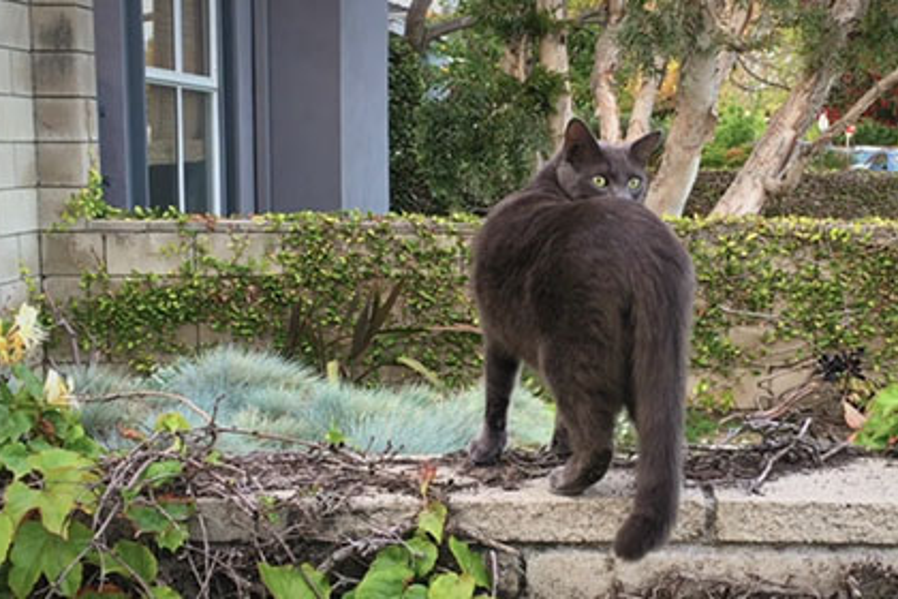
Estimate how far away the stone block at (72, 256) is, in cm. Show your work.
Endpoints: (40, 253), (105, 253)
True span ≈ 35.6 cm
Apparent span = 105 - 40 = 65 px
Focal length ≈ 1220 px
Distance from the camera = focal length * true span / apparent span = 1220 * 35.6 / 65 = 668.2 cm
